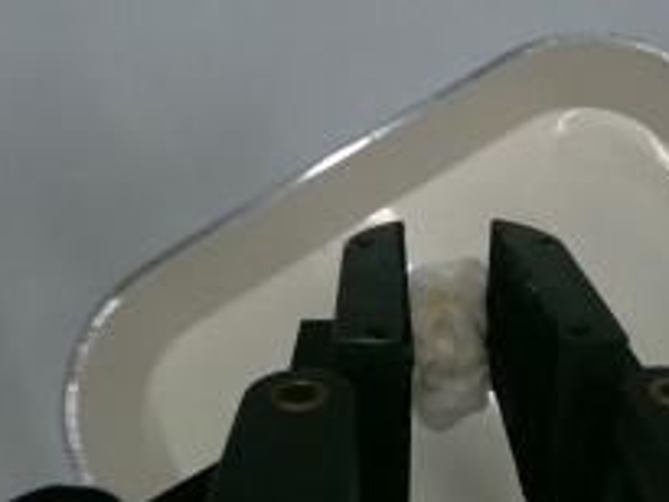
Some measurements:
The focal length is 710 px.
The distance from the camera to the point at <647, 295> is 6 inches.
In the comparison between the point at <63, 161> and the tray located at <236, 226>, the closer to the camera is the tray located at <236, 226>.
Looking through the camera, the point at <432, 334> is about 4 inches away.
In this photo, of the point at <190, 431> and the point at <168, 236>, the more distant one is the point at <168, 236>.
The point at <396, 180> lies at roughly 6 inches from the camera.
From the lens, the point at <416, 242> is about 6 inches away.
